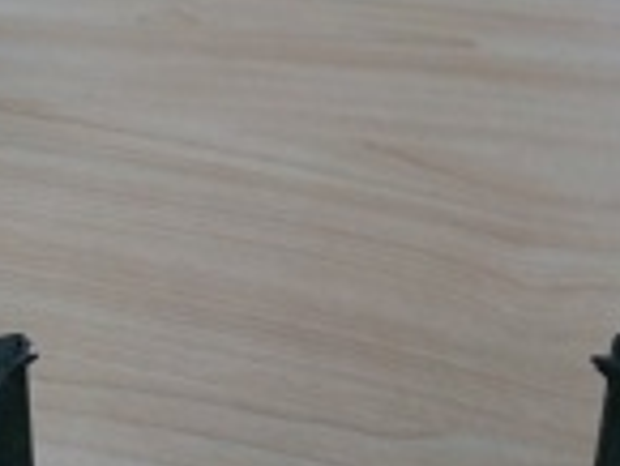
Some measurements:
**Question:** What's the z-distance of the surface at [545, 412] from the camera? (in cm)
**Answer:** 20.2 cm.

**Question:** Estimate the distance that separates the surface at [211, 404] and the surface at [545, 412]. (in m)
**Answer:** 0.072 m.

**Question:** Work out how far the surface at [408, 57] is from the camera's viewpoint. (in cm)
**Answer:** 30.2 cm.

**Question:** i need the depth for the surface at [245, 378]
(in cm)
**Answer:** 20.9 cm.

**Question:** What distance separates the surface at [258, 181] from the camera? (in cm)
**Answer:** 25.9 cm.

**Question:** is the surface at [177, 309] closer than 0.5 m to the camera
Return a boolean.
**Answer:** True

